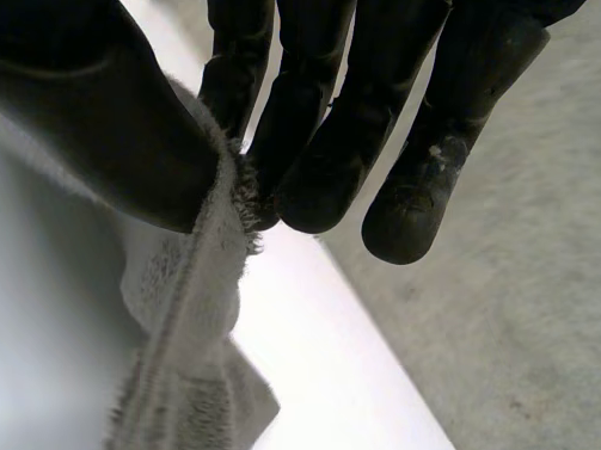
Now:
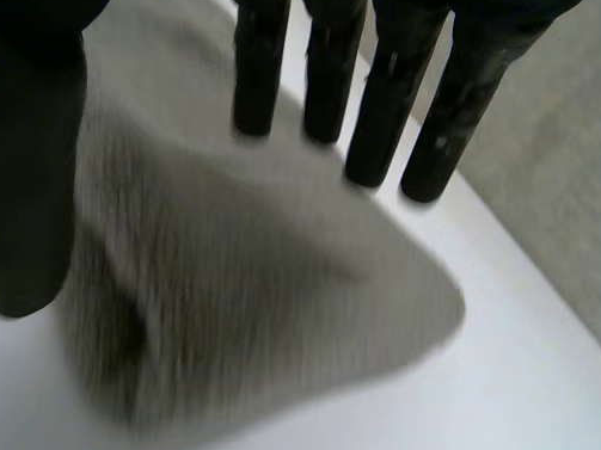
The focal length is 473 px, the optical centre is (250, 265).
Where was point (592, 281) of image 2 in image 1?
[385, 297]
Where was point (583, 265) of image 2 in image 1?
[379, 285]
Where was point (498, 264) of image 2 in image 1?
[310, 284]
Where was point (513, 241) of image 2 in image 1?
[333, 265]
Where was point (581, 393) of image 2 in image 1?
[352, 381]
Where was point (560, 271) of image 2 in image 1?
[365, 289]
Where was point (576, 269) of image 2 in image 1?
[375, 288]
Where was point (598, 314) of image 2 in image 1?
[388, 322]
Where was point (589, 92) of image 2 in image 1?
[383, 155]
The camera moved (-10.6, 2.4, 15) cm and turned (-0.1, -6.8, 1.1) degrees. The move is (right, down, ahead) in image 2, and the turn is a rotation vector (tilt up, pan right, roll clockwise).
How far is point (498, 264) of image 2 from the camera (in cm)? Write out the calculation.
Match in image 1: (310, 284)
Lens distortion: small
Corrected for the turn = (310, 284) rotated by (0.1, 6.8, -1.1) degrees = (369, 282)
Disparity in x = 369 - 498 = -129 px
Pixels from centre = 369 - 250 = 119 px
Depth = (focal length × move right - pixels from centre × move ahead) / disparity = (473 × (-10.6) - 119 × 15) / (-129) = (-5013.8 - 1785) / (-129) = -6798.8 / (-129) = 52.7 cm
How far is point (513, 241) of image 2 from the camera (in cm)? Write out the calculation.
Match in image 1: (333, 265)
Lens distortion: small
Corrected for the turn = (333, 265) rotated by (0.1, 6.8, -1.1) degrees = (392, 262)
Disparity in x = 392 - 513 = -121 px
Pixels from centre = 392 - 250 = 142 px
Depth = (focal length × move right - pixels from centre × move ahead) / disparity = (473 × (-10.6) - 142 × 15) / (-121) = (-5013.8 - 2130) / (-121) = -7143.8 / (-121) = 59.0 cm
